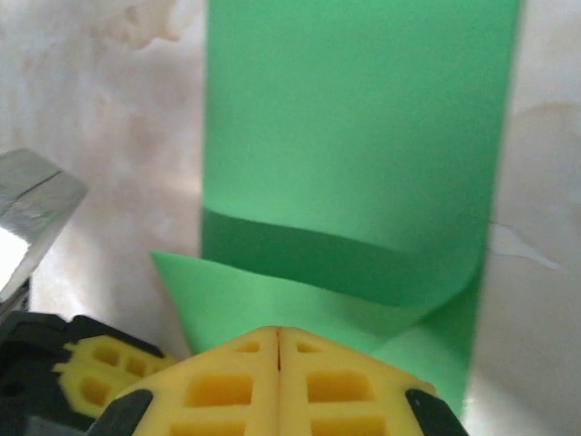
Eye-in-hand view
Vertical offset of the green paper near x=358, y=65 w.r.t. gripper axis, gripper frame. Tell me briefly.
Answer:
0.058 m up in the wrist view.
From the camera, how far is the green paper near x=358, y=65? Tell me briefly.
Answer:
Approximately 0.109 m.
Measure the sideways offset of the green paper near x=358, y=65 from the jaws. Reply in plain English.
Answer:
0.023 m right to line up with the green paper near x=358, y=65.
